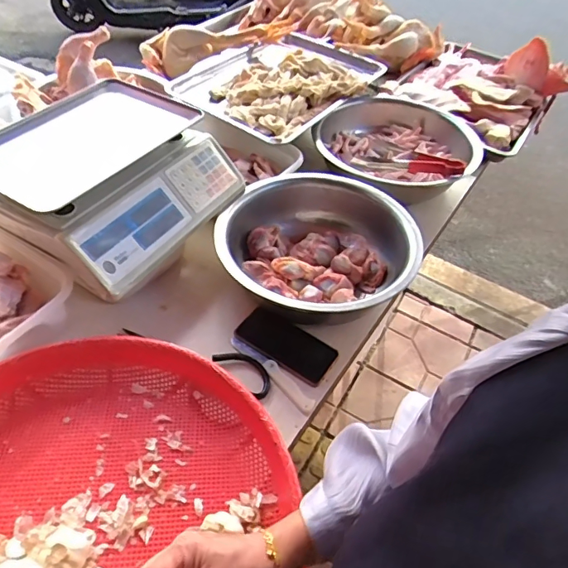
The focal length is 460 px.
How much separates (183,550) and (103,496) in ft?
0.82

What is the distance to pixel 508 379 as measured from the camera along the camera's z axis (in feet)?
0.86

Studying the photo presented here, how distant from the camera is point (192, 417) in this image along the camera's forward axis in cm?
64.7

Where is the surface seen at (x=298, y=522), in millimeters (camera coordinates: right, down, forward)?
(13, 209, 406)

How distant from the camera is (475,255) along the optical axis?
2158mm

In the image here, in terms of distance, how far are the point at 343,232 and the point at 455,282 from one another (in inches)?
51.42

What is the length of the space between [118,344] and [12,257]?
27.4 cm

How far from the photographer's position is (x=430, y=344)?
5.515 feet

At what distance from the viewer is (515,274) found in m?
2.10

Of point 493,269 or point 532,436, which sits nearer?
point 532,436

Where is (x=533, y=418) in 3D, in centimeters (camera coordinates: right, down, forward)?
(12.9, 7.0, 24.1)

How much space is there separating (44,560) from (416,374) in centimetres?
132.6

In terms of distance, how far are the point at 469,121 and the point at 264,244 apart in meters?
0.66

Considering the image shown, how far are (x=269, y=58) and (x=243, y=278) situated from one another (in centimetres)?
77.4

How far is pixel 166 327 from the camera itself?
0.78 m

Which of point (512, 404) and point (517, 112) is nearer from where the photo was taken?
point (512, 404)

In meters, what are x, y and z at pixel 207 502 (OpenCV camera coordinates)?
(-0.095, 0.270, 0.574)

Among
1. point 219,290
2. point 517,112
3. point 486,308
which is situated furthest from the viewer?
point 486,308

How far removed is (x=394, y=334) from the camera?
66.94 inches

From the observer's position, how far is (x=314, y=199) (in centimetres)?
90.1

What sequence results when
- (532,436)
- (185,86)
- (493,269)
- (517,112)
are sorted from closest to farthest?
(532,436) → (185,86) → (517,112) → (493,269)

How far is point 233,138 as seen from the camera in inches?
39.39

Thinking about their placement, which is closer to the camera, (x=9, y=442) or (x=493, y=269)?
(x=9, y=442)
